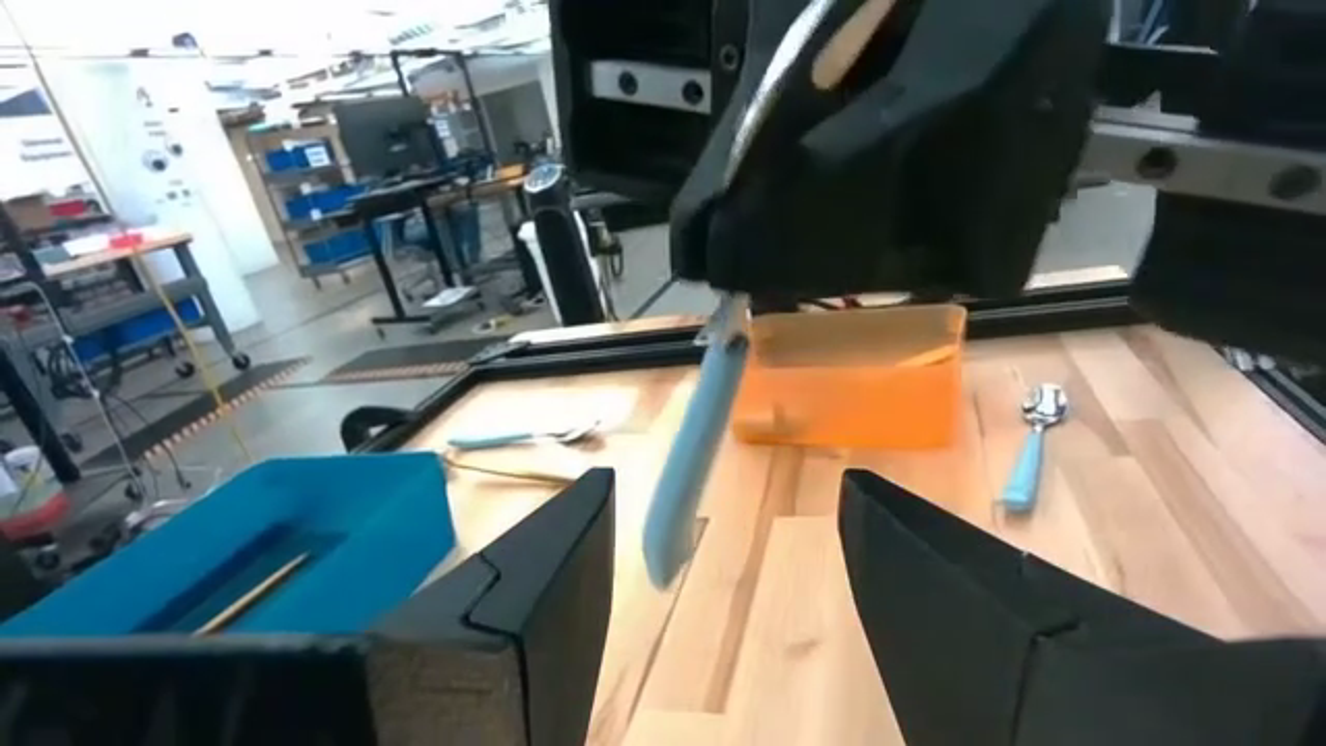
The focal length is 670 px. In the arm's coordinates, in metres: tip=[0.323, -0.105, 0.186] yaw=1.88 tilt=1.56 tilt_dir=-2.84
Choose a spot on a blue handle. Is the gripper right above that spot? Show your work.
Blue handle: pixel (670, 519)
Spot straight below the gripper: (730, 496)
Error right in the picture ≈ -0.013 m
Error up in the picture ≈ 0.031 m (measured in the arm's xy plane; from this camera angle, the point appears below the landing spot)
Picture right, in the arm's axes = (cos(yaw), sin(yaw)) = (cos(1.88), sin(1.88)) = (-0.304, 0.953)
Picture up, in the arm's axes = (-sin(yaw), cos(yaw)) = (-0.953, -0.304)
Move = error right × picture right + error up × picture up = -0.013 × (-0.304, 0.953) + 0.031 × (-0.953, -0.304) = (-0.026, -0.022) m
New position = tip + move = (0.323, -0.105) + (-0.026, -0.022) = (0.297, -0.127) m
Distance to move = √((-0.026)² + (-0.022)²) = 0.034 m
Lined up (within 0.02 m)? 0.034 ≥ 0.02, so no
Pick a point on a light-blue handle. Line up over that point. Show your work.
Light-blue handle: pixel (1024, 479)
Spot straight below the gripper: (730, 496)
Error right in the picture ≈ 0.183 m
Error up in the picture ≈ 0.264 m
Picture right, in the arm's axes = (cos(yaw), sin(yaw)) = (cos(1.88), sin(1.88)) = (-0.304, 0.953)
Picture up, in the arm's axes = (-sin(yaw), cos(yaw)) = (-0.953, -0.304)
Move = error right × picture right + error up × picture up = 0.183 × (-0.304, 0.953) + 0.264 × (-0.953, -0.304) = (-0.307, 0.094) m
New position = tip + move = (0.323, -0.105) + (-0.307, 0.094) = (0.016, -0.011) m
Distance to move = √((-0.307)² + 0.094²) = 0.321 m
Lined up before moving (within 0.02 m)? 0.321 ≥ 0.02, so no
